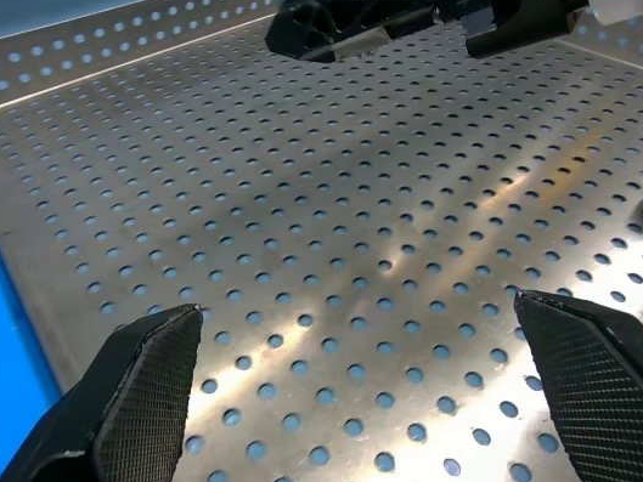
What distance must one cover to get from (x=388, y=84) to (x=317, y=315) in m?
0.234

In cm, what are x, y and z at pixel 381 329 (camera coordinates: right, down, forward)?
(2.9, 4.3, 22.8)

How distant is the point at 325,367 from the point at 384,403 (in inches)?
1.20

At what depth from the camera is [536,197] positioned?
29.6cm

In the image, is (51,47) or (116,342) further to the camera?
(51,47)

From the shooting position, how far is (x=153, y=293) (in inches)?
9.75

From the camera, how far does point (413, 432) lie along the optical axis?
0.194 m

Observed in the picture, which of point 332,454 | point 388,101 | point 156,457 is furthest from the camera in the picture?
point 388,101

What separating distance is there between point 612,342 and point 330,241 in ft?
0.653

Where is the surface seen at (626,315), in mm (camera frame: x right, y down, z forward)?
(52, 13, 81)

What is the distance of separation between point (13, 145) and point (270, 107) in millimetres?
188

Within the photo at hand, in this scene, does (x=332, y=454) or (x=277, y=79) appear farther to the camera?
(x=277, y=79)

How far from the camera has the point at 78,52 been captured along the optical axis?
39.4cm

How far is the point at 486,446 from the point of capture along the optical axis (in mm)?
188

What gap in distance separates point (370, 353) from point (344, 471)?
0.177ft

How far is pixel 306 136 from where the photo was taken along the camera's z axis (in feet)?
1.116

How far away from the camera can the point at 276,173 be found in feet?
1.022

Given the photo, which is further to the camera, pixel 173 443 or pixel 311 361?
pixel 311 361

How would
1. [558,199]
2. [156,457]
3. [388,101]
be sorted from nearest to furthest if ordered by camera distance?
[156,457]
[558,199]
[388,101]

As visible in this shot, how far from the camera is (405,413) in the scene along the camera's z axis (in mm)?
199

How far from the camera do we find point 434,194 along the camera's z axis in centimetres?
29.6

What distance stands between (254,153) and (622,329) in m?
0.279

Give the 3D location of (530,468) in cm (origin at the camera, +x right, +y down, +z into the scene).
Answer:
(8.2, 8.9, 18.4)
